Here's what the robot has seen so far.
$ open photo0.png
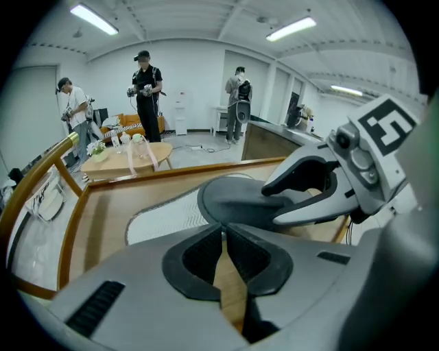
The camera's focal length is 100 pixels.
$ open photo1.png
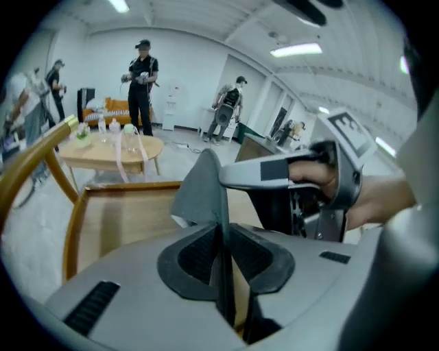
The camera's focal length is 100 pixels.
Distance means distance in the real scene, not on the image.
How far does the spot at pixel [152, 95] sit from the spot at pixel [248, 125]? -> ~3.11m.
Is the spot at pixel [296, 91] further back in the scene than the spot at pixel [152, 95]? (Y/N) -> Y.
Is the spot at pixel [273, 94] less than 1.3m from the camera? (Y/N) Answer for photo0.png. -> N.
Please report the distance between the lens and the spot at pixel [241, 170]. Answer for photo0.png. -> ~0.28m.
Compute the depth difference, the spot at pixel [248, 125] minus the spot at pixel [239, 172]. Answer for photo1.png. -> ~3.36m.
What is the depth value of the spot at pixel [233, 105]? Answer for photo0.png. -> ~1.87m.
